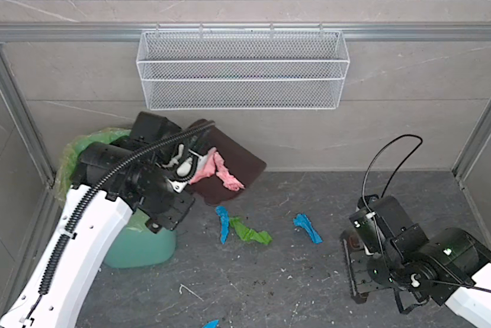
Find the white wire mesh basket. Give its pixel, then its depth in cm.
(176, 70), 91.3 cm
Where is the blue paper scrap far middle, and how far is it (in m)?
(302, 220), 1.107 m
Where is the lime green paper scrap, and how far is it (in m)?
(260, 236), 1.069 m
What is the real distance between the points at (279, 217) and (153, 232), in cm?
46.8
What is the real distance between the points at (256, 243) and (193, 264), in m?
0.16
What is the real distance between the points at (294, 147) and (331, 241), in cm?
29.7
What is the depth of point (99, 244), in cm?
47.7
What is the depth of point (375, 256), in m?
0.65
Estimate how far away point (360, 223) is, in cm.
58.3
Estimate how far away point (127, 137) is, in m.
0.57
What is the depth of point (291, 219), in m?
1.12
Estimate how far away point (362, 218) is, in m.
0.58
